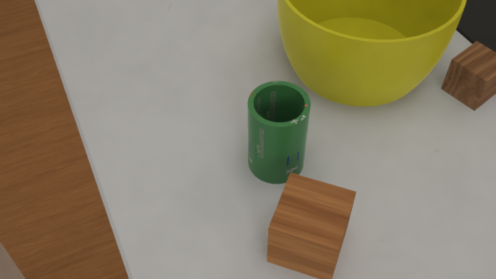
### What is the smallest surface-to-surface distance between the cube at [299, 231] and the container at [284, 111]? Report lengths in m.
about 0.017 metres

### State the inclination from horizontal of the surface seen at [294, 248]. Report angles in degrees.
about 90°

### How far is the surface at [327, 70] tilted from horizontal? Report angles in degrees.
about 82°

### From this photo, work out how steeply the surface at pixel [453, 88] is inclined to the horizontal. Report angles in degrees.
about 90°

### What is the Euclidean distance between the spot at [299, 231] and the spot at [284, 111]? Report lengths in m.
about 0.078 metres

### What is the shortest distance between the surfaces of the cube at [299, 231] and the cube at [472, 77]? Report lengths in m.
about 0.120 metres

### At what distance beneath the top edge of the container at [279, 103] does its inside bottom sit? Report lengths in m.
about 0.041 metres

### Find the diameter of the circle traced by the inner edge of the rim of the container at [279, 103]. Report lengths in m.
about 0.026 metres

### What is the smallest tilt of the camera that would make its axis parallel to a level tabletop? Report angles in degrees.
about 50°

